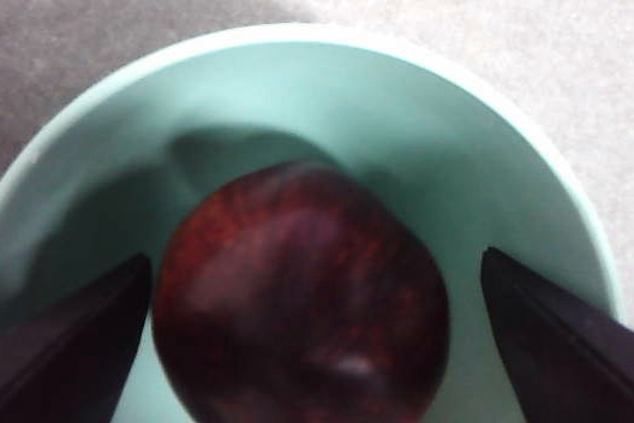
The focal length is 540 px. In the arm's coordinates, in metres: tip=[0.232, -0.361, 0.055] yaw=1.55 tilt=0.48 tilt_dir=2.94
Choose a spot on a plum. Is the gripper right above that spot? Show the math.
Plum: at (300, 295)
Going straight down, the gripper lands at: (323, 266)
Error right in the image ≈ -0.007 m
Error up in the image ≈ -0.001 m
Image right, in the arm's axes = (cos(yaw), sin(yaw)) = (cos(1.55), sin(1.55)) = (0.021, 1.000)
Image up, in the arm's axes = (-sin(yaw), cos(yaw)) = (-1.000, 0.021)
Move = error right · image right + error up · image up = -0.007 · (0.021, 1.000) + (-0.001) · (-1.000, 0.021) = (0.001, -0.007) m
Target = tip + move = (0.232, -0.361) + (0.001, -0.007) = (0.233, -0.368) m
Distance to move = √(0.001² + (-0.007)²) = 0.007 m
Lined up (within 0.02 m)? 0.007 < 0.02, so yes
